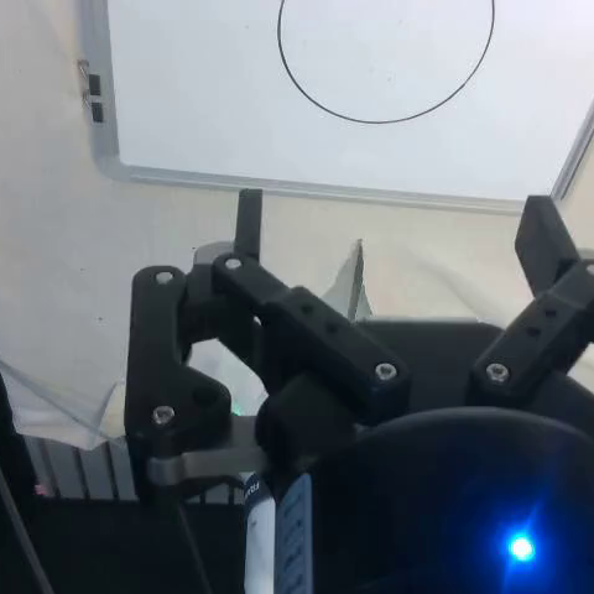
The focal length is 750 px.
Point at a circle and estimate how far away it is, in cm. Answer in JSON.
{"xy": [385, 56], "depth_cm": 54.8}
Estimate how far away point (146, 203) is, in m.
0.657
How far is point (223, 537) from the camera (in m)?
1.060
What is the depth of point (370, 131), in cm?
59.7
